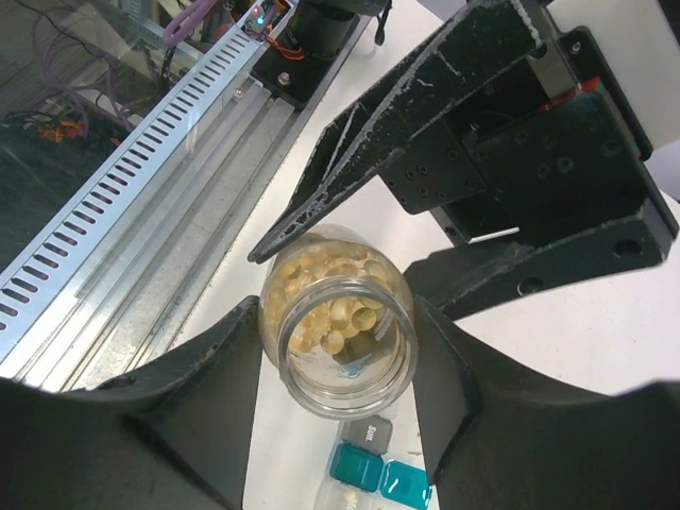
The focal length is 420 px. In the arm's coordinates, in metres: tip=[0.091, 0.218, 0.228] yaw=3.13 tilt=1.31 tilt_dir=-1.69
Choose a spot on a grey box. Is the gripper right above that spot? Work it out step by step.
Grey box: at (369, 435)
Going straight down, the gripper lands at: (337, 306)
Error right in the picture ~ 0.110 m
Error up in the picture ~ -0.043 m
Picture right, in the arm's axes = (cos(yaw), sin(yaw)) = (cos(3.13), sin(3.13)) = (-1.000, 0.012)
Picture up, in the arm's axes = (-sin(yaw), cos(yaw)) = (-0.012, -1.000)
Move = error right * picture right + error up * picture up = 0.110 * (-1.000, 0.012) + (-0.043) * (-0.012, -1.000) = (-0.109, 0.044) m
New position = tip + move = (0.091, 0.218) + (-0.109, 0.044) = (-0.018, 0.262) m
Length of the move = sqrt((-0.109)**2 + 0.044**2) = 0.118 m
Lined up (within 0.02 m)? 0.118 >= 0.02, so no
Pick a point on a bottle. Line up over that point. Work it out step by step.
Bottle: at (336, 303)
Going straight down, the gripper lands at: (337, 306)
Error right in the picture ~ -0.015 m
Error up in the picture ~ -0.010 m
Picture right, in the arm's axes = (cos(yaw), sin(yaw)) = (cos(3.13), sin(3.13)) = (-1.000, 0.012)
Picture up, in the arm's axes = (-sin(yaw), cos(yaw)) = (-0.012, -1.000)
Move = error right * picture right + error up * picture up = -0.015 * (-1.000, 0.012) + (-0.010) * (-0.012, -1.000) = (0.015, 0.010) m
New position = tip + move = (0.091, 0.218) + (0.015, 0.010) = (0.106, 0.228) m
Length of the move = sqrt(0.015**2 + 0.010**2) = 0.018 m
Lined up before moving (within 0.02 m)? 0.018 < 0.02, so yes
